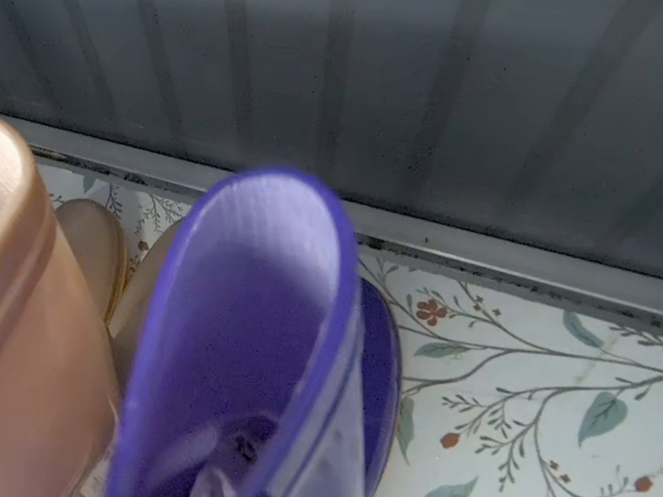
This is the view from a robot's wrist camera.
Operator: Which is more close to camera, the spot at (x=491, y=44) or the spot at (x=133, y=98)?
Robot: Of the spot at (x=491, y=44) and the spot at (x=133, y=98), the camera is closer to the spot at (x=491, y=44).
Operator: Please report how much more distance separates the camera from the spot at (x=472, y=378) than from the spot at (x=597, y=22). Report lengths in inches. No need to be exact.
Robot: With the spot at (x=597, y=22) set to zero depth, the spot at (x=472, y=378) sits at 3 in.
Operator: How far from the camera would you say the spot at (x=581, y=394) is (inches)? No need to be exact.
Robot: The distance between the lens and the spot at (x=581, y=394) is 15 in.
Operator: Depth of the spot at (x=393, y=44) from the viewer (inches)? No need to be exact.
Robot: From the lens, the spot at (x=393, y=44) is about 12 in away.
Operator: what is distance of the spot at (x=5, y=475) to the camera
Report lengths in inches. No need to be exact.
Robot: The depth at the spot at (x=5, y=475) is 4 in.
